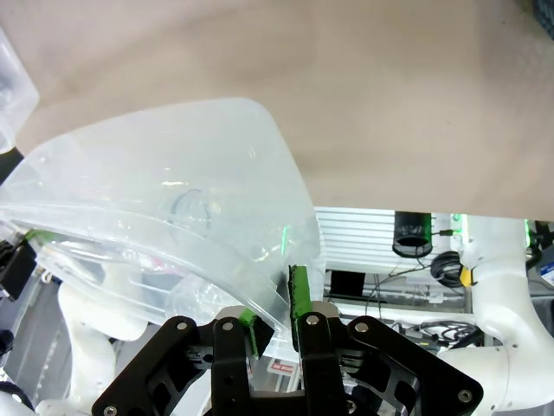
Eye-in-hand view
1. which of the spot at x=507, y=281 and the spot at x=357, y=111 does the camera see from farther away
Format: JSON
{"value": "spot at x=507, y=281"}
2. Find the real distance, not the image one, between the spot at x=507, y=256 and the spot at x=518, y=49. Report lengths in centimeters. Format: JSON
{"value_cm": 36.1}
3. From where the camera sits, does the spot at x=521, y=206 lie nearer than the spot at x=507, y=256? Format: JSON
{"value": true}
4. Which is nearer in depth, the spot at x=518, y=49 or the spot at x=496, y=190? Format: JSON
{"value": "spot at x=518, y=49"}
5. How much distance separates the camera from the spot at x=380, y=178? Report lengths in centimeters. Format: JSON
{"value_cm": 37.8}
